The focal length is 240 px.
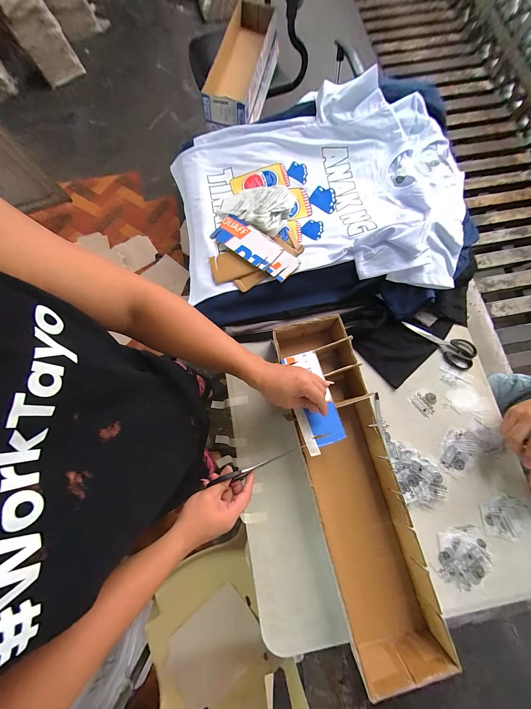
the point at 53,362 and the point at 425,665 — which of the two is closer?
the point at 53,362

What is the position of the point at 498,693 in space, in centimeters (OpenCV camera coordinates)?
(100.2, 145.1, 100.3)

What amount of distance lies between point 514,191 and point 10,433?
9.112ft

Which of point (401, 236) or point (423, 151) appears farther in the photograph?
point (423, 151)

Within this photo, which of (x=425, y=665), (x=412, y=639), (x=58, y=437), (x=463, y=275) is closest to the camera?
(x=58, y=437)

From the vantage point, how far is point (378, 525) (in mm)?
481

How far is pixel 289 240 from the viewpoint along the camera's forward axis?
0.600m

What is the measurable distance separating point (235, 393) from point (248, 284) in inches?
10.10

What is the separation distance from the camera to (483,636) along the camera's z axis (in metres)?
1.123

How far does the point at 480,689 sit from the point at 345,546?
1440 mm

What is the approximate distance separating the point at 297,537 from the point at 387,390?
0.368m

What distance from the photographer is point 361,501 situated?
50.0cm

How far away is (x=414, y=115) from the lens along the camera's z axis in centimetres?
61.9

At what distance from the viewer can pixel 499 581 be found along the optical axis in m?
0.464

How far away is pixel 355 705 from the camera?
1050 millimetres

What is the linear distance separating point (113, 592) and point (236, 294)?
1.726 ft

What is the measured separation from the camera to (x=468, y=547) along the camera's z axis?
1.568ft

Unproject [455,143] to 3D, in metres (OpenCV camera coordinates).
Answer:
(1.401, -1.546, 1.766)

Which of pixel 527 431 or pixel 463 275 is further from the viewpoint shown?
pixel 463 275

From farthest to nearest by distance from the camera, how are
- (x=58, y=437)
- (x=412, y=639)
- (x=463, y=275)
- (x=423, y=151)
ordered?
1. (x=423, y=151)
2. (x=463, y=275)
3. (x=412, y=639)
4. (x=58, y=437)

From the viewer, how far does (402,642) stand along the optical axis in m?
0.430

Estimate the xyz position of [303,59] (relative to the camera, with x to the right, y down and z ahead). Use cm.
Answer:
(17.2, -131.9, 108.5)

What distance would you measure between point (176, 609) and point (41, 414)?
0.923 meters
